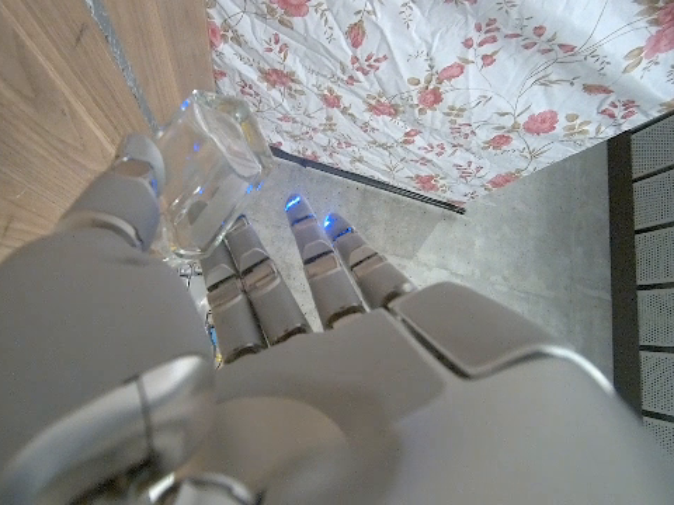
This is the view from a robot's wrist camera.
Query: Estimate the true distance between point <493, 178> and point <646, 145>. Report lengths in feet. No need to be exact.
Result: 3
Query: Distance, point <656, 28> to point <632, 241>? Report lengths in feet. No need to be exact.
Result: 3
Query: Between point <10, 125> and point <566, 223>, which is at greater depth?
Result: point <566, 223>
